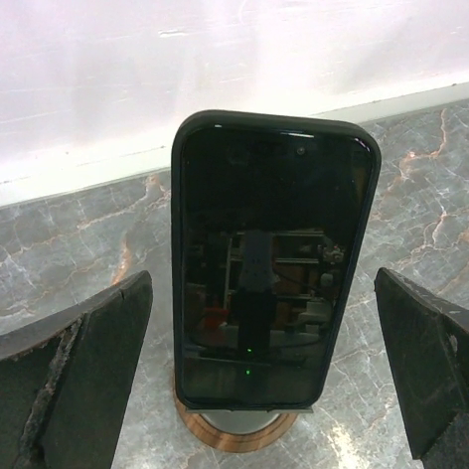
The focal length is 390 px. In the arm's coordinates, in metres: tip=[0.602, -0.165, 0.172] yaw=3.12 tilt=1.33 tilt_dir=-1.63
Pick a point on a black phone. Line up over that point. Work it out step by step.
Black phone: pixel (274, 191)
Where the gripper would land: (260, 289)
Gap right in the image ≈ 0.000 m
Gap up in the image ≈ 0.026 m
Image right, in the arm's axes = (cos(yaw), sin(yaw)) = (cos(3.12), sin(3.12)) = (-1.000, 0.022)
Image up, in the arm's axes = (-sin(yaw), cos(yaw)) = (-0.022, -1.000)
Move = gap right × image right + gap up × image up = 0.000 × (-1.000, 0.022) + 0.026 × (-0.022, -1.000) = (-0.001, -0.026) m
New position = tip + move = (0.602, -0.165) + (-0.001, -0.026) = (0.601, -0.191) m
Distance to move = √((-0.001)² + (-0.026)²) = 0.026 m
Lined up before the move (within 0.02 m)? 0.026 ≥ 0.02, so no
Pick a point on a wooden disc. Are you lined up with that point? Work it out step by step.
Wooden disc: pixel (230, 443)
Where the gripper would land: (260, 289)
Gap right in the image ≈ -0.005 m
Gap up in the image ≈ -0.063 m
Image right, in the arm's axes = (cos(yaw), sin(yaw)) = (cos(3.12), sin(3.12)) = (-1.000, 0.022)
Image up, in the arm's axes = (-sin(yaw), cos(yaw)) = (-0.022, -1.000)
Move = gap right × image right + gap up × image up = -0.005 × (-1.000, 0.022) + (-0.063) × (-0.022, -1.000) = (0.006, 0.063) m
New position = tip + move = (0.602, -0.165) + (0.006, 0.063) = (0.608, -0.102) m
Distance to move = √(0.006² + 0.063²) = 0.063 m
Lined up (within 0.02 m)? 0.063 ≥ 0.02, so no
